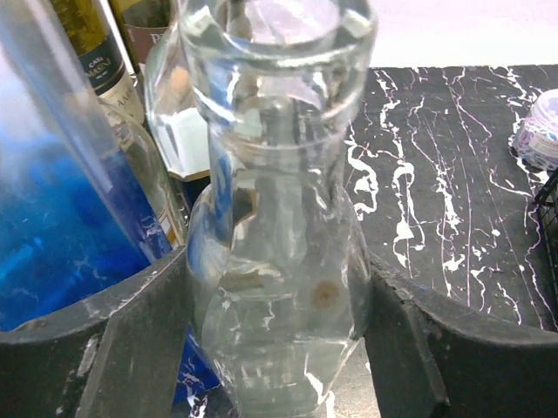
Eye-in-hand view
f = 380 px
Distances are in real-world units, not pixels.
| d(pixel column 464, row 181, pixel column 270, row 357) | 0.317 metres |
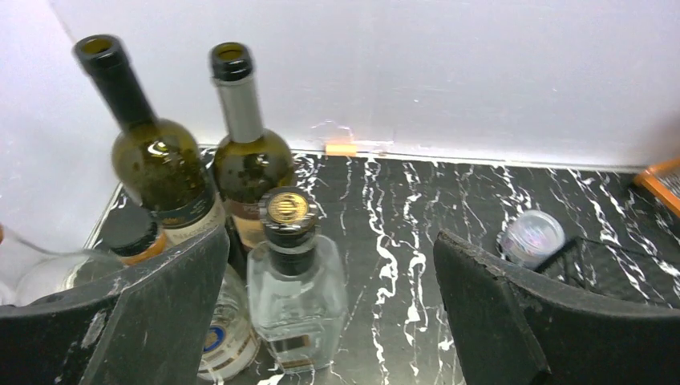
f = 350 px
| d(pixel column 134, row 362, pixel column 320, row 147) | 0.511 metres |
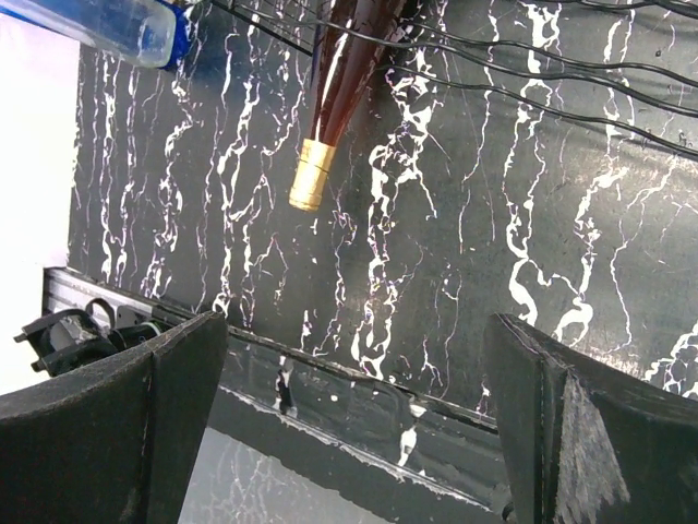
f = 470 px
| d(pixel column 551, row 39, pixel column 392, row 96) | 0.142 metres |
